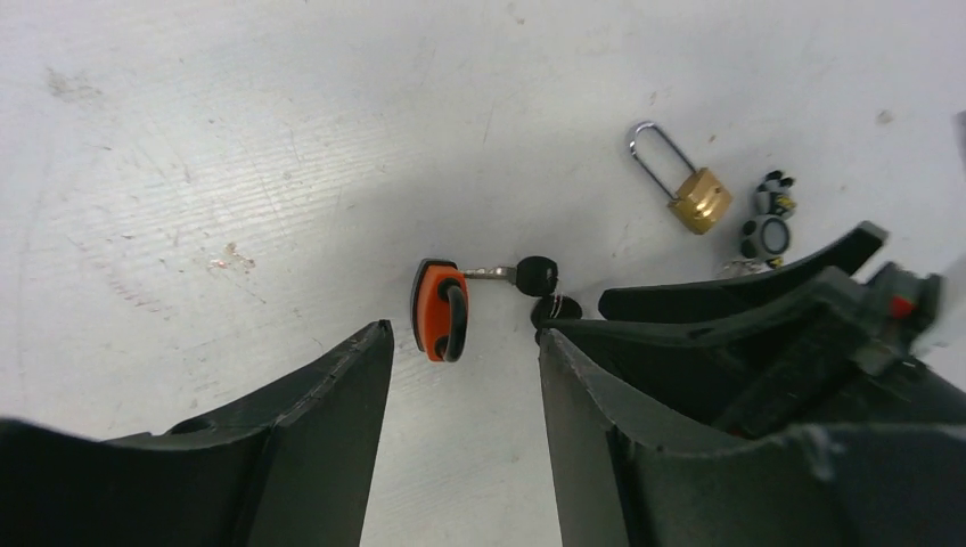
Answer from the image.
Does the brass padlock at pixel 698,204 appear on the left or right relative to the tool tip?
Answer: right
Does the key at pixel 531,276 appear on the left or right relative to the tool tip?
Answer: right
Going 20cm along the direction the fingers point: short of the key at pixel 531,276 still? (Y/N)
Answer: N
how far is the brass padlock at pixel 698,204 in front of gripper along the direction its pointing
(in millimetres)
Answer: 131
